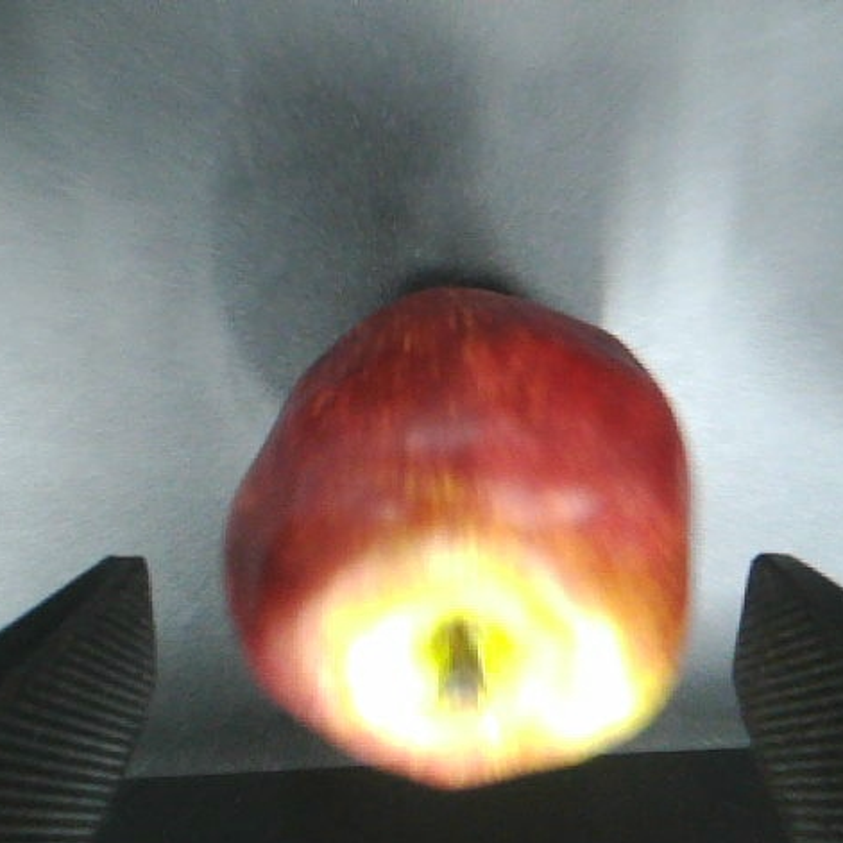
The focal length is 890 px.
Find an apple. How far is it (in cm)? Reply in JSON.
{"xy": [459, 523], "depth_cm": 11.1}
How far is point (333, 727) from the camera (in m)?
0.129
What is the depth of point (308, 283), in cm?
17.8
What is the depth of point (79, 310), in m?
0.180
